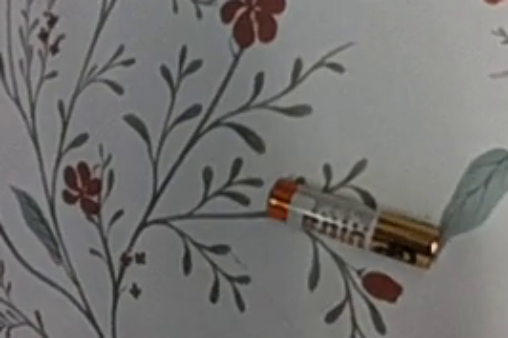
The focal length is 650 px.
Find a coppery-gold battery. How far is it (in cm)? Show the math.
Location: (392, 235)
Edges: (269, 195), (438, 250)
Apparent size = √((438 - 269)² + (250 - 195)²) = 178 px
Real size ≈ 4.3 cm
Distance = focal length × real size / apparent size = 650 × 4.3 / 178 = 15.7 cm
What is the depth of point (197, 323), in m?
0.177
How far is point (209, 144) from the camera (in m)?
0.172
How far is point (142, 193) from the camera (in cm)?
17.8
